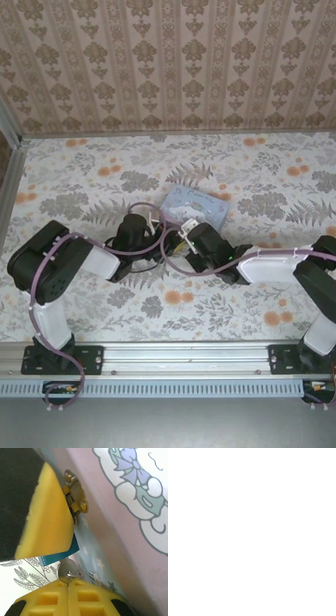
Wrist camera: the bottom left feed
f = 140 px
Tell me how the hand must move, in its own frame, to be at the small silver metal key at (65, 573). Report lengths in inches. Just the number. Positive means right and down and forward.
[-0.1, -0.6, -0.2]
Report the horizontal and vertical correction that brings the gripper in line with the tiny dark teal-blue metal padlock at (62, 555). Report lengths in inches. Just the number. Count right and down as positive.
[-0.1, -1.2]
